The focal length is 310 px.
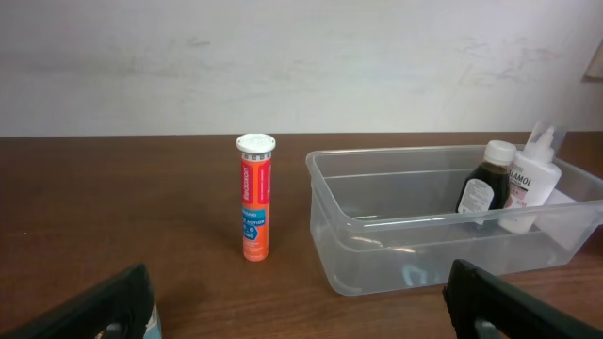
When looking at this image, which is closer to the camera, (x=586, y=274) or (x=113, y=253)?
(x=113, y=253)

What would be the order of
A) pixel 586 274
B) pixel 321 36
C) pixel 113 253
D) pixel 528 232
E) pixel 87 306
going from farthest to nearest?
pixel 321 36
pixel 586 274
pixel 113 253
pixel 528 232
pixel 87 306

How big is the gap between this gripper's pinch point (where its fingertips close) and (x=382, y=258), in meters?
0.20

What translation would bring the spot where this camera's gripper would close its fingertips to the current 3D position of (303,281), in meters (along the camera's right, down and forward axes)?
(0.002, 0.079, 0.217)

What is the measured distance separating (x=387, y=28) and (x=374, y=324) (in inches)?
20.67

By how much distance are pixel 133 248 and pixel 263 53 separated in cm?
39.5

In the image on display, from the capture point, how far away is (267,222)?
12.34 inches

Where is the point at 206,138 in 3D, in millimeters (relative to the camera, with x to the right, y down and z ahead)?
(-185, -61, 590)

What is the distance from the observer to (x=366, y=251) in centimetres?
26.3

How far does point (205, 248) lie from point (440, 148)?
303 mm

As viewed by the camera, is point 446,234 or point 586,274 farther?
point 586,274

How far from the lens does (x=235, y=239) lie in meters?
0.36

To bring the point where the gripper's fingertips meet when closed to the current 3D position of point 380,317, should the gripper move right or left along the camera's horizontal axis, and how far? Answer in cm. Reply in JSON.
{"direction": "right", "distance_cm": 7.3}

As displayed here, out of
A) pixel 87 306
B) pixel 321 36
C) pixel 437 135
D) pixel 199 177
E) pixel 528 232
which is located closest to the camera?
pixel 87 306

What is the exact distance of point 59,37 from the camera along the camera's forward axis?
0.49 m

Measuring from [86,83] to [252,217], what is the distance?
44.3 cm

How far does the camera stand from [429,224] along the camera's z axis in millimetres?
259

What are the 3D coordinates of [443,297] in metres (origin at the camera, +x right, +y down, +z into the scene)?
(0.142, 0.128, 0.306)

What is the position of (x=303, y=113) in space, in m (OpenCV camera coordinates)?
(0.003, -0.118, 0.633)

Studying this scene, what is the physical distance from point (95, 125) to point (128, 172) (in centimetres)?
17.5

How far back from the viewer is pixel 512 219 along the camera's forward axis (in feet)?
0.93

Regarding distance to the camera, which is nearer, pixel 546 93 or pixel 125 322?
pixel 125 322

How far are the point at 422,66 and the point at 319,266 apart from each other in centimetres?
50.1

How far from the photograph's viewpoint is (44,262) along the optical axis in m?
0.31

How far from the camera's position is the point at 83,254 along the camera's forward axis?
0.32m

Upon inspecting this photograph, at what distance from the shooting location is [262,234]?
0.32 m

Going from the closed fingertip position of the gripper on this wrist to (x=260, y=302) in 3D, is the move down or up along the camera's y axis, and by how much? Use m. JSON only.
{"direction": "down", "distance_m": 0.091}
